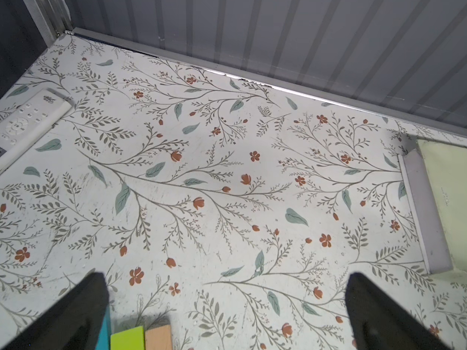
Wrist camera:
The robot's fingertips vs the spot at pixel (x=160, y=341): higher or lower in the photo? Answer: higher
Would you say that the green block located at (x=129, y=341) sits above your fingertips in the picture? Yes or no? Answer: no
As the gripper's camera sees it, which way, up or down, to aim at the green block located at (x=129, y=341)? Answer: down
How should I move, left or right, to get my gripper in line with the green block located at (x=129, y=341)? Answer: left
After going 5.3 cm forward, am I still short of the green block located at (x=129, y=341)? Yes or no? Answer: yes
